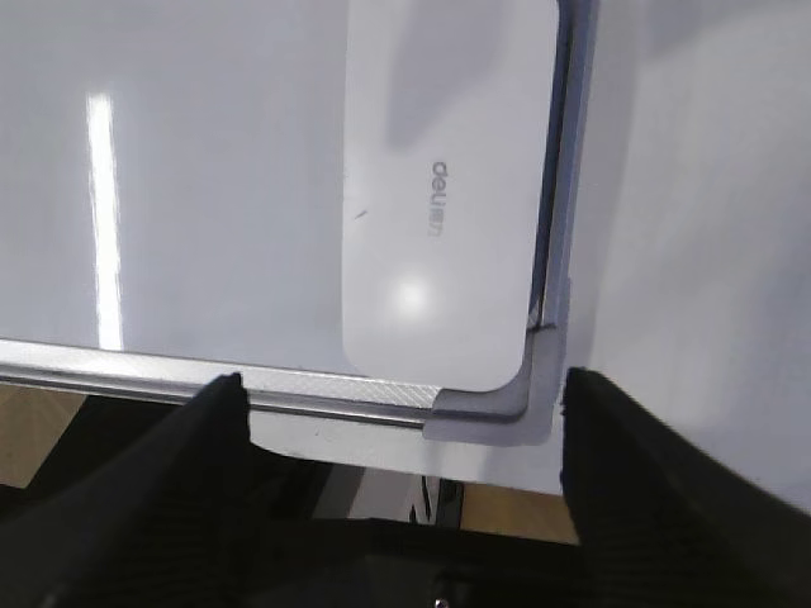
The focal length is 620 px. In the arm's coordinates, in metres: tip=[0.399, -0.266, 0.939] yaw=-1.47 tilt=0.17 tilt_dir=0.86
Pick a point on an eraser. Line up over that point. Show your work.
Eraser: pixel (444, 190)
Going straight down, the gripper lands at: (427, 282)
Gap right in the image ≈ 0.005 m
Gap up in the image ≈ 0.030 m
Image right, in the arm's axes = (cos(yaw), sin(yaw)) = (cos(-1.47), sin(-1.47)) = (0.101, -0.995)
Image up, in the arm's axes = (-sin(yaw), cos(yaw)) = (0.995, 0.101)
Move = gap right × image right + gap up × image up = 0.005 × (0.101, -0.995) + 0.030 × (0.995, 0.101) = (0.030, -0.002) m
Target = tip + move = (0.399, -0.266) + (0.030, -0.002) = (0.429, -0.268) m
Distance to move = √(0.030² + (-0.002)²) = 0.030 m
Lined up to begin with (within 0.02 m)? 0.030 ≥ 0.02, so no
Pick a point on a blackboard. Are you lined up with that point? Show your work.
Blackboard: pixel (191, 367)
Going straight down, the gripper lands at: (427, 282)
Gap right in the image ≈ -0.098 m
Gap up in the image ≈ -0.051 m
Image right, in the arm's axes = (cos(yaw), sin(yaw)) = (cos(-1.47), sin(-1.47)) = (0.101, -0.995)
Image up, in the arm's axes = (-sin(yaw), cos(yaw)) = (0.995, 0.101)
Move = gap right × image right + gap up × image up = -0.098 × (0.101, -0.995) + (-0.051) × (0.995, 0.101) = (-0.061, 0.092) m
Target = tip + move = (0.399, -0.266) + (-0.061, 0.092) = (0.338, -0.174) m
Distance to move = √((-0.061)² + 0.092²) = 0.110 m
Lined up (within 0.02 m)? 0.110 ≥ 0.02, so no
